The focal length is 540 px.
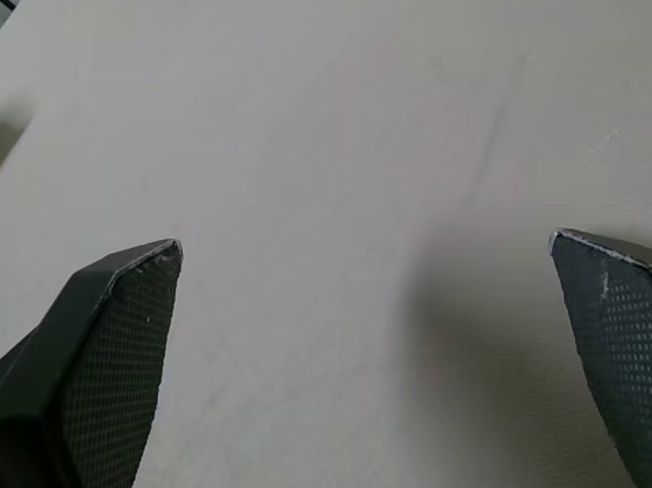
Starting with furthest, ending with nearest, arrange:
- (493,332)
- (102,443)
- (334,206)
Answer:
(334,206)
(493,332)
(102,443)

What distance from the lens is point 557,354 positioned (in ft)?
0.314

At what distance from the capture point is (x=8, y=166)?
35.9 centimetres

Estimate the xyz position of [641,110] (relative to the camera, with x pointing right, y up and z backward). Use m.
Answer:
(0.065, 0.028, -0.110)

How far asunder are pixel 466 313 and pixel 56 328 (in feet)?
0.250

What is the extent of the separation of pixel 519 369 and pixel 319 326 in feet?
0.161

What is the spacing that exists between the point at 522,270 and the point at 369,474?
0.050 m

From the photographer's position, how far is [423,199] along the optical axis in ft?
0.433

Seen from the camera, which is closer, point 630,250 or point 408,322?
point 630,250

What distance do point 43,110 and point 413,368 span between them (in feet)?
1.197

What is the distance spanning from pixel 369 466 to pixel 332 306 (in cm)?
3.9

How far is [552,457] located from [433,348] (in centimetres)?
3.0

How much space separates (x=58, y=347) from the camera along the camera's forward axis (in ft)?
0.206

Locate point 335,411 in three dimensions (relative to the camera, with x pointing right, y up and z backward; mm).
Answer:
(2, -36, -117)

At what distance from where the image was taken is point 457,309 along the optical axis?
11.2 centimetres

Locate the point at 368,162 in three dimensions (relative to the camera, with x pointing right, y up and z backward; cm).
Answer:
(1.2, 2.3, -14.9)

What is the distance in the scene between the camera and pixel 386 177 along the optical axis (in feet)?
0.468

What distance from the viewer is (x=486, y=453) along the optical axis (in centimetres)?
9.5

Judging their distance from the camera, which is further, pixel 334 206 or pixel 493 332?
pixel 334 206

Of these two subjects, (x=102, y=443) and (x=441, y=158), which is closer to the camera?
(x=102, y=443)

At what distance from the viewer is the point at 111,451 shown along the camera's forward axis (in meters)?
0.070

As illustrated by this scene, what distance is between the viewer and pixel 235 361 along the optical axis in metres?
0.141

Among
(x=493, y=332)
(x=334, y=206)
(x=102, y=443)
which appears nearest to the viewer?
(x=102, y=443)
